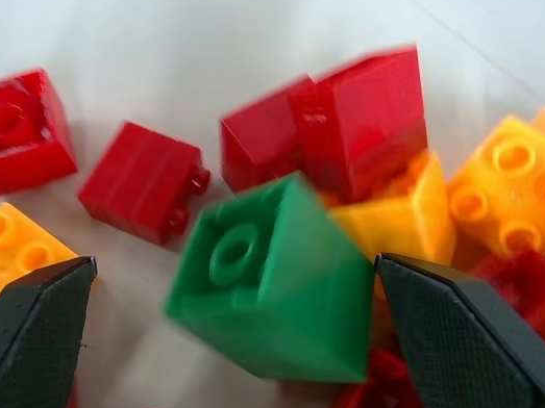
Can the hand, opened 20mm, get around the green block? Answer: no
